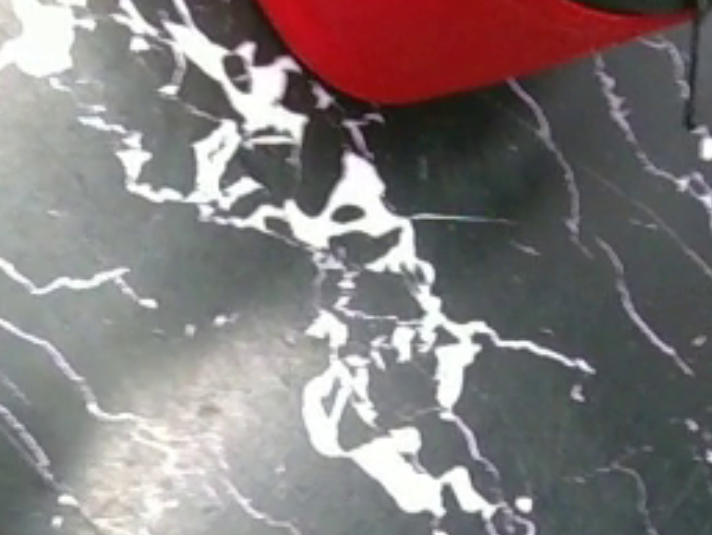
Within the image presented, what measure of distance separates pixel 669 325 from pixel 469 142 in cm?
8.7

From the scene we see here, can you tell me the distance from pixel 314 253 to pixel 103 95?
0.062 meters

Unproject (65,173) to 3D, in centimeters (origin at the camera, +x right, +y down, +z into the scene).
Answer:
(-6.3, -2.0, 24.1)

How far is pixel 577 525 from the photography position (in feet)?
1.002

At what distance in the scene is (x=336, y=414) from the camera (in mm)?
270

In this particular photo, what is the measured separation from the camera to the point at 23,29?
238mm

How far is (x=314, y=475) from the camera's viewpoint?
0.266 m

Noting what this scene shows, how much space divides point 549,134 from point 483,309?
0.052 metres

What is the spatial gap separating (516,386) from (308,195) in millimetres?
80

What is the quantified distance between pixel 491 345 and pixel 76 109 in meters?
0.123

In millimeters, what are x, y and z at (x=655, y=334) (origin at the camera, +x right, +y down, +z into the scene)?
(88, 20, 323)

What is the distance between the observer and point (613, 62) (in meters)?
0.319

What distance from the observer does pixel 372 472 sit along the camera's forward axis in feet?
0.899

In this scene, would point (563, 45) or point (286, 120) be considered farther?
point (286, 120)

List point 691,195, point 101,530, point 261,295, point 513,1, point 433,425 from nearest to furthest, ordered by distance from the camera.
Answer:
point 513,1, point 101,530, point 261,295, point 433,425, point 691,195

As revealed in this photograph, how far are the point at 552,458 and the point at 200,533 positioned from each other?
10.6cm

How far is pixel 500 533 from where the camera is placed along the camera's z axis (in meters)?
0.292

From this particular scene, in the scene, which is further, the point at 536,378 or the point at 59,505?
the point at 536,378

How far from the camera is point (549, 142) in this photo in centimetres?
30.7

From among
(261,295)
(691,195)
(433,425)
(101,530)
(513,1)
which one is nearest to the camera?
(513,1)

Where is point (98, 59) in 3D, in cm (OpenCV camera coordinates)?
(-5.7, -4.5, 24.6)

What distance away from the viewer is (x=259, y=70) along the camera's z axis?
0.869ft

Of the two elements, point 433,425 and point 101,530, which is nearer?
point 101,530
